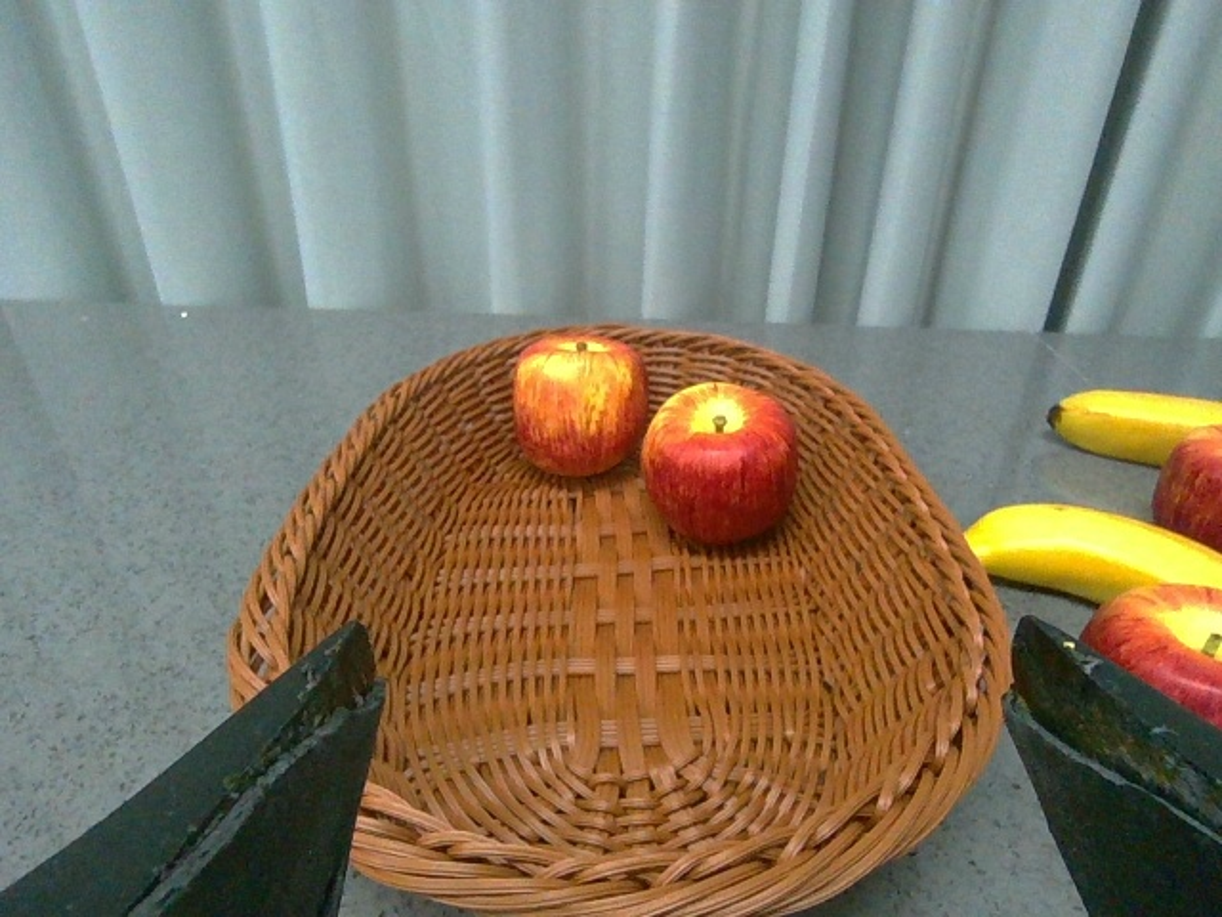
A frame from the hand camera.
I need the width of the deeper red apple. Use centimeters.
6.9 centimeters
